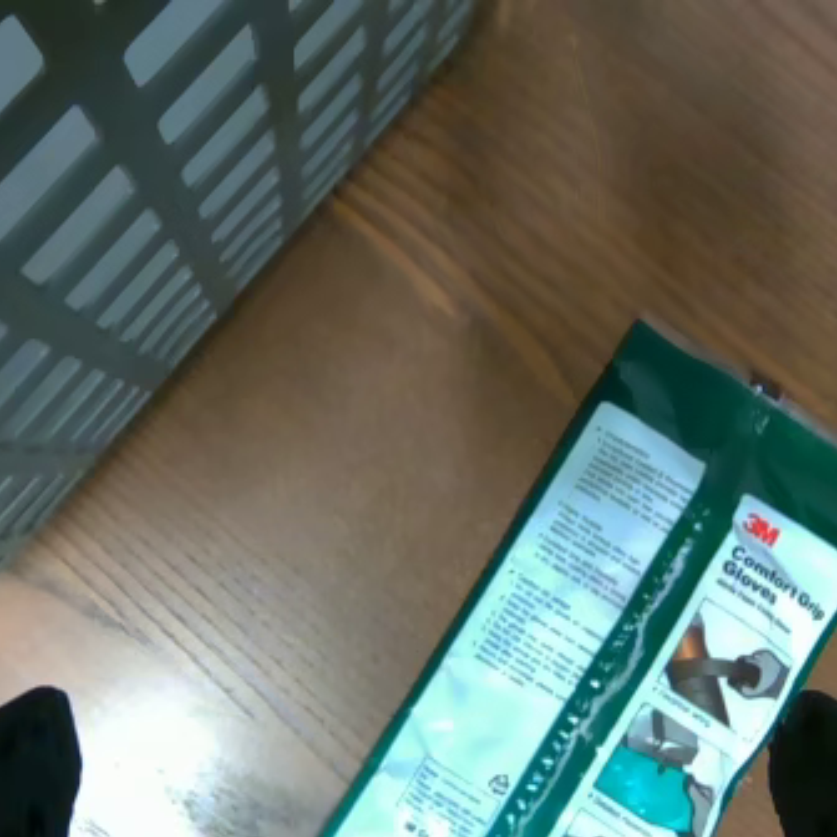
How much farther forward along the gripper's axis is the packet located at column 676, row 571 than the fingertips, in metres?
0.202 metres
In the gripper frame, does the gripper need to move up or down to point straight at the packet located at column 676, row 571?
down
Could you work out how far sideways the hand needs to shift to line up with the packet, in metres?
0.104 metres right
